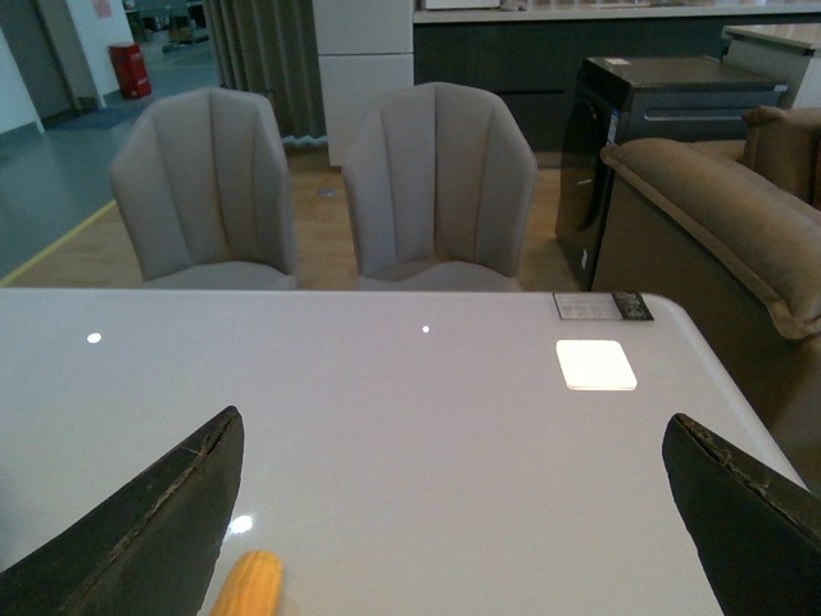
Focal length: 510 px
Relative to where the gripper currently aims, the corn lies 12.7 cm left and 29.4 cm down.
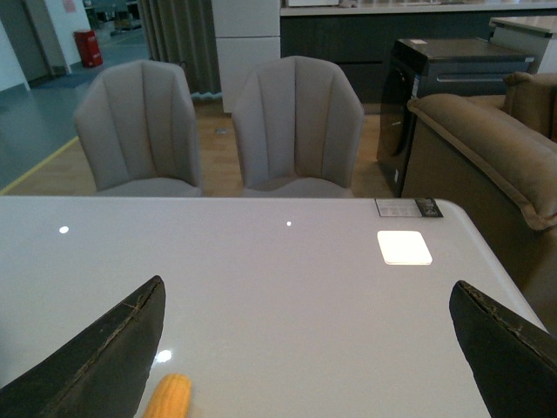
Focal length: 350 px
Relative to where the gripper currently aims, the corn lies 12.7 cm left and 29.4 cm down.
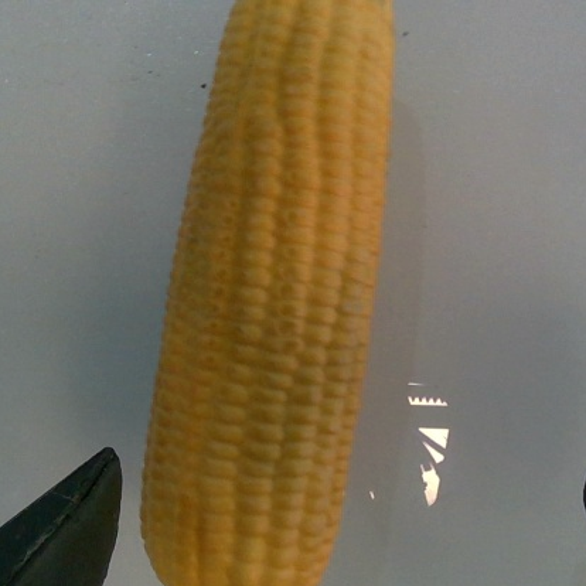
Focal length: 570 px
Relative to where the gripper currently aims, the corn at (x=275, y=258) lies 1.4 cm left and 2.7 cm up.
